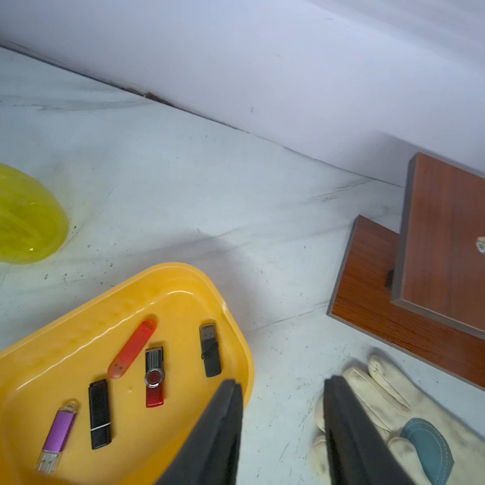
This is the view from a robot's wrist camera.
1. Determine the displacement, expressed in the gripper frame, that brings the fingertips to the work glove @ (443, 455). Use m.
right 0.19 meters / down 0.28 meters / forward 0.12 meters
2. Which side would I find the smoky dark flash drive @ (209, 337) on relative to my fingers, left or right?
left
3. What distance is the smoky dark flash drive @ (209, 337) from the camera at, in m?
about 0.32 meters
